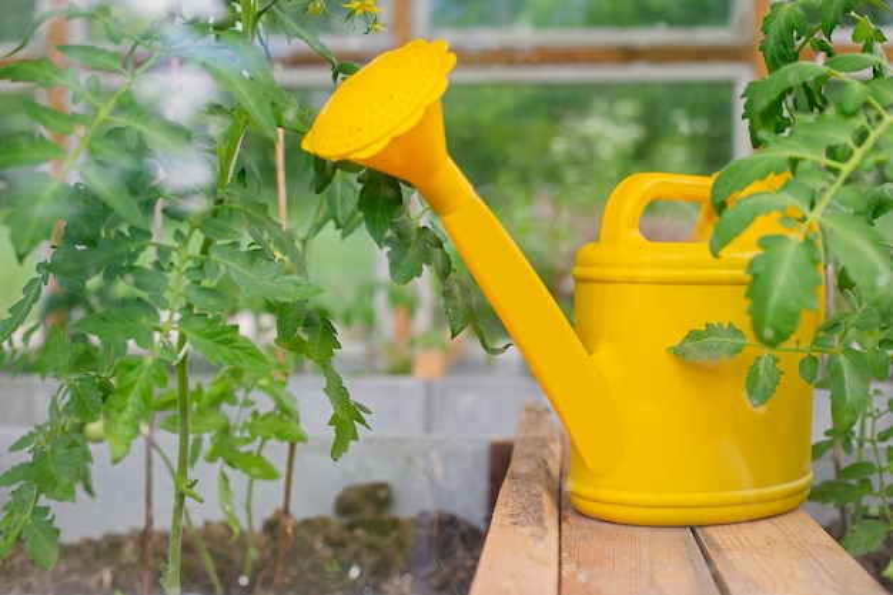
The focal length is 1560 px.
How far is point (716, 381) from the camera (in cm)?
122.4
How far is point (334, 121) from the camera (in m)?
1.157
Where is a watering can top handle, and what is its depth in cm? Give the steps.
Location: (642, 197)
Edge pixels: (602, 226), (706, 176)
Span in the image = √((706 - 602)² + (226 - 176)²) = 115 px
Physical span ≈ 9.3 cm
Depth = focal length × physical span / span in the image = 1560 × 9.3 / 115 = 126.2 cm
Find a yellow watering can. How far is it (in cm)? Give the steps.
Location: (618, 318)
Edge pixels: (361, 70), (785, 507)
Span in the image = √((785 - 361)² + (507 - 70)²) = 609 px
Physical span ≈ 47.7 cm
Depth = focal length × physical span / span in the image = 1560 × 47.7 / 609 = 122.2 cm
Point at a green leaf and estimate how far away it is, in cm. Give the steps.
Location: (782, 286)
Edge pixels: (769, 346), (795, 238)
Span in the image = √((795 - 769)² + (346 - 238)²) = 111 px
Physical span ≈ 6.8 cm
Depth = focal length × physical span / span in the image = 1560 × 6.8 / 111 = 95.6 cm
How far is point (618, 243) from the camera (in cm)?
125.2
